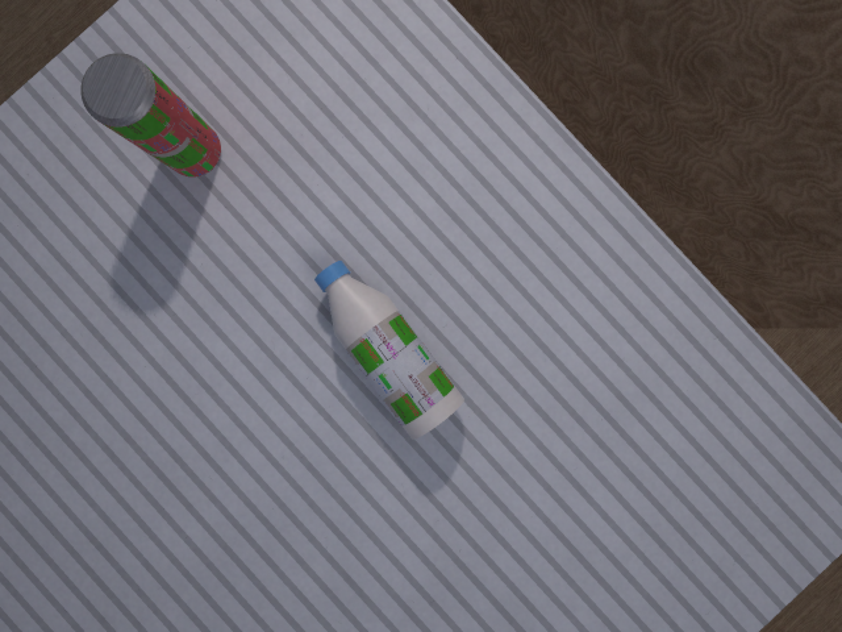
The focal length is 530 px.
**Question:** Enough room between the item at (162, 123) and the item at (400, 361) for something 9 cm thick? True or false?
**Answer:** True

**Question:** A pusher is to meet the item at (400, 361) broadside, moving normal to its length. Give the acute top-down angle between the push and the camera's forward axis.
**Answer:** ~53°

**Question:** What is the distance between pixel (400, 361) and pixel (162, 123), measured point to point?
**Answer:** ~26 cm

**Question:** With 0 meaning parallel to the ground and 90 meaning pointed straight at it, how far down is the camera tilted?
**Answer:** ~88°

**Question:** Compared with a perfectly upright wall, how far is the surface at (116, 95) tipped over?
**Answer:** ~90°

